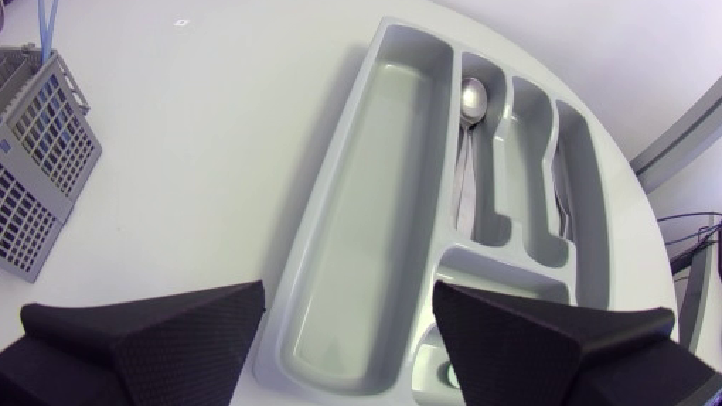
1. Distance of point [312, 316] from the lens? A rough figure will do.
8 inches
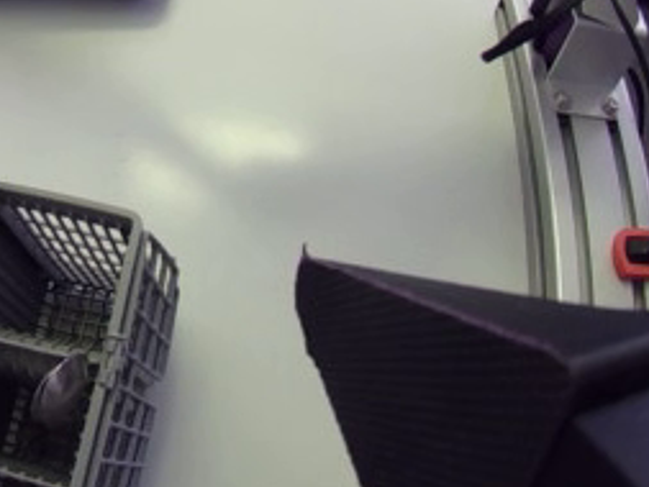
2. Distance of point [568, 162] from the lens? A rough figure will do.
14 inches
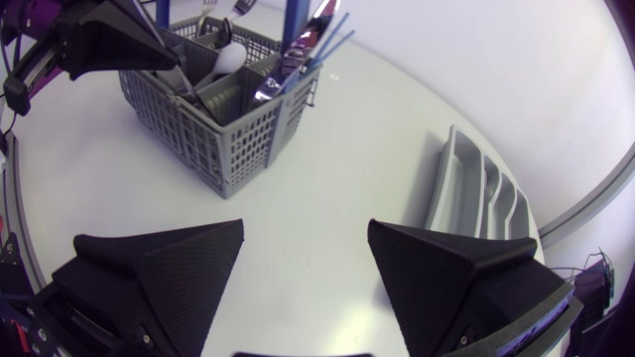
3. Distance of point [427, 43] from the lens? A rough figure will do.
20 inches
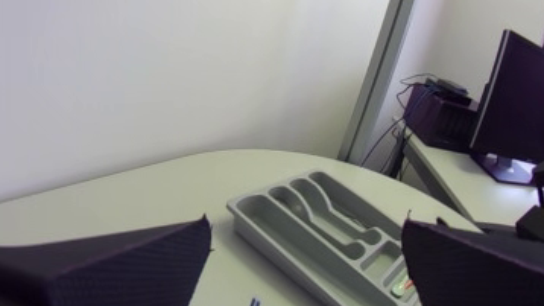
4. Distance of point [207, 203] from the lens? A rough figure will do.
27 inches
